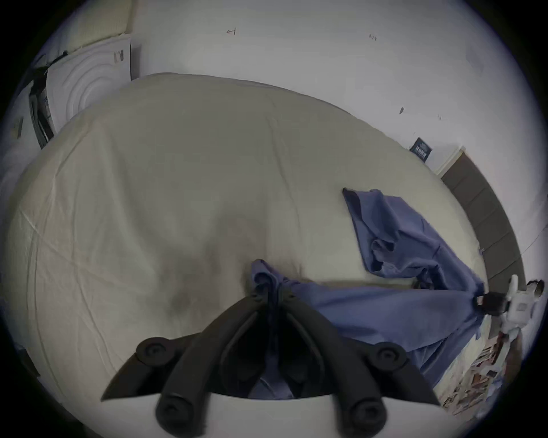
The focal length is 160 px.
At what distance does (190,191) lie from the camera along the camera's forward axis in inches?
6.30

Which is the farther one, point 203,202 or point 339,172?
point 339,172

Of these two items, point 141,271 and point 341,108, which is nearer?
point 141,271

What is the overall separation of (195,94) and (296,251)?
20.03 inches

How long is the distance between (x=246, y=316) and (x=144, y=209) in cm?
14.9

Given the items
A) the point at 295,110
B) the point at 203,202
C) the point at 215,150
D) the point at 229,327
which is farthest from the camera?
the point at 295,110

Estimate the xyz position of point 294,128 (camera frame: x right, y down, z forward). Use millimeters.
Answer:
(44, -199, 315)

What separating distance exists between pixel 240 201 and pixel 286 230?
5.8cm

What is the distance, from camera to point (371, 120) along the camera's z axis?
2.267 ft

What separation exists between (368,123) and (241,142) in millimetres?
864

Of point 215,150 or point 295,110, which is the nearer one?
point 215,150

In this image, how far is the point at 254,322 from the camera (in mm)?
73

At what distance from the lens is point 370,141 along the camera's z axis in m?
0.461

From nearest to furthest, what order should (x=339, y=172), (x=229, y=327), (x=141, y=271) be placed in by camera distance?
(x=229, y=327)
(x=141, y=271)
(x=339, y=172)

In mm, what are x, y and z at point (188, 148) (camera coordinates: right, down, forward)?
(-123, -103, 197)

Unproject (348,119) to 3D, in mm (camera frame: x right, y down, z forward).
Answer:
(316, -427, 560)

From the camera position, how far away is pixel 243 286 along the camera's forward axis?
126 mm

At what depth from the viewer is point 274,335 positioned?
0.084m

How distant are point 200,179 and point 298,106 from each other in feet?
1.527

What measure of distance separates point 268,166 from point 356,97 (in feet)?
2.689

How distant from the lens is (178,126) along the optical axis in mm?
224

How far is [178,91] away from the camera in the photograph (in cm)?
34.7

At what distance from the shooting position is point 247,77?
0.618 m
